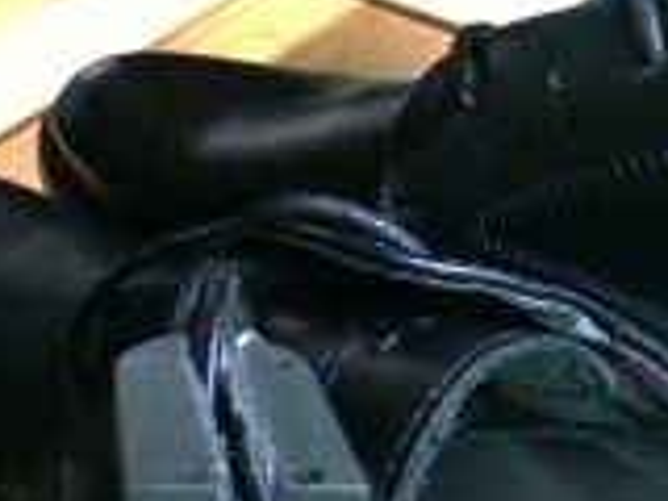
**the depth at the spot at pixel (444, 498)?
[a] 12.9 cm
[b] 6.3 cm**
a

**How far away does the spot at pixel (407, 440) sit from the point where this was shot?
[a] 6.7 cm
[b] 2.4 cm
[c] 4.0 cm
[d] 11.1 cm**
d

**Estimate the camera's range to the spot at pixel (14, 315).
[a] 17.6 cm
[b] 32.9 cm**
a

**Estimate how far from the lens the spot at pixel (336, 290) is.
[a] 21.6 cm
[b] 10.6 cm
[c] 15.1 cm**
c

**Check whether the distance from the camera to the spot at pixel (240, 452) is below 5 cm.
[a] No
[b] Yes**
a

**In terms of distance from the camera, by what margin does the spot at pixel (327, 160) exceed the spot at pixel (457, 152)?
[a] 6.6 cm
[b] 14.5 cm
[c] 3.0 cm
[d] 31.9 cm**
c

